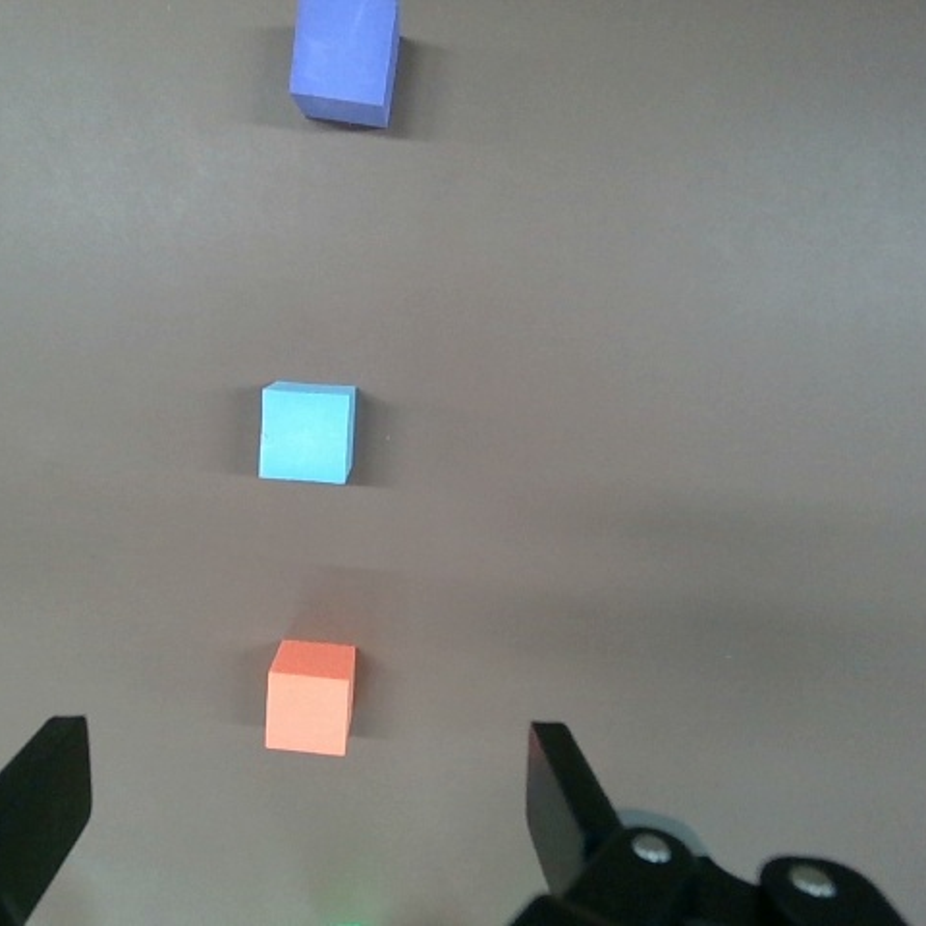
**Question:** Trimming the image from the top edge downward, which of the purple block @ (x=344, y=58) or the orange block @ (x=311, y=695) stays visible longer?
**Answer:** The orange block.

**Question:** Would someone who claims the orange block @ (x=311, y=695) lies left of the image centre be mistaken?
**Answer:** No.

